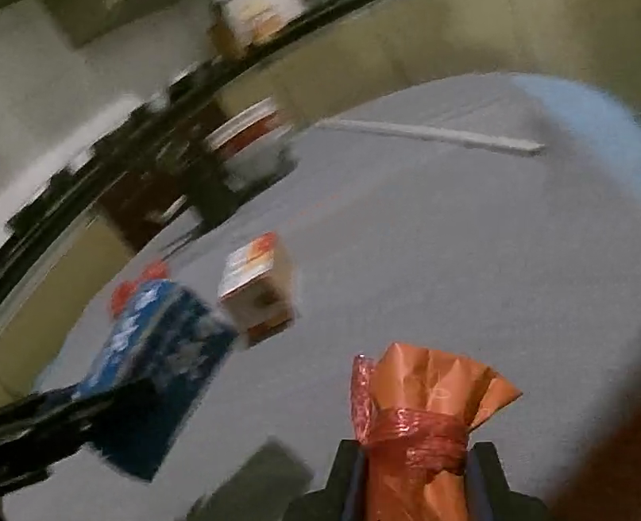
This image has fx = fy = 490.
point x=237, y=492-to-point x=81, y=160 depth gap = 50.0 in.
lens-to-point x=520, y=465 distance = 7.4 in.
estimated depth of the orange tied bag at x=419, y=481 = 4.0 in.
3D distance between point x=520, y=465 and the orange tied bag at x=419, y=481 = 4.5 in.
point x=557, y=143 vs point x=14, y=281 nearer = Point x=557, y=143.
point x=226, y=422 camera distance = 13.2 in.
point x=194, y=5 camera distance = 80.4 in.
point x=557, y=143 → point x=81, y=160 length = 62.5 in.
